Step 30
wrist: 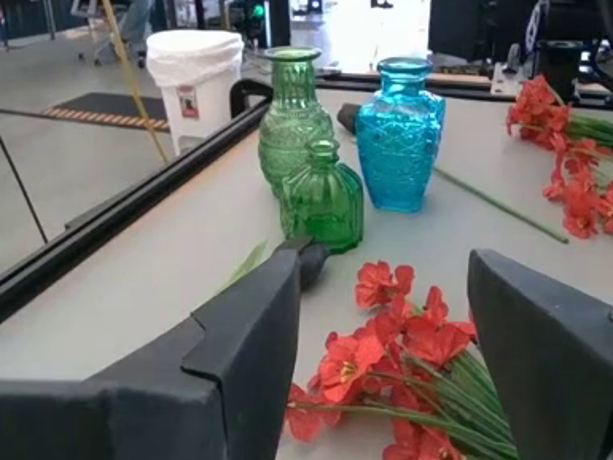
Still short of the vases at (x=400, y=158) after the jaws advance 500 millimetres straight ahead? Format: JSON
{"estimate": false}

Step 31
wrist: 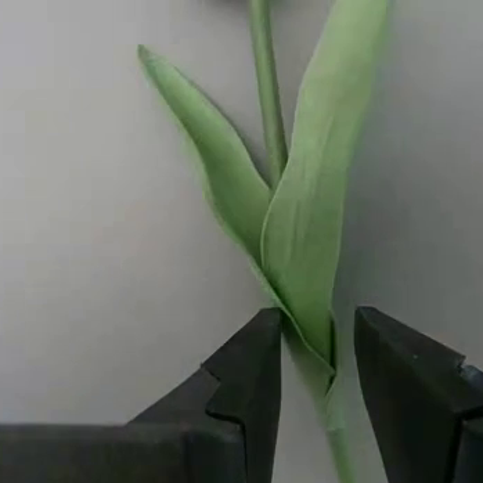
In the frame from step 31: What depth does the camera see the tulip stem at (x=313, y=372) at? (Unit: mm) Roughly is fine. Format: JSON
{"estimate_mm": 126}

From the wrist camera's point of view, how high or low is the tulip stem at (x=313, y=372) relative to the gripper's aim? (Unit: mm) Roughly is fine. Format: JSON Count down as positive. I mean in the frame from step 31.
{"down_mm": 19}

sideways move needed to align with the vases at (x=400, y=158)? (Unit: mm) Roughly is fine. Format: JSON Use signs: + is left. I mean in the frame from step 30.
{"left_mm": -42}

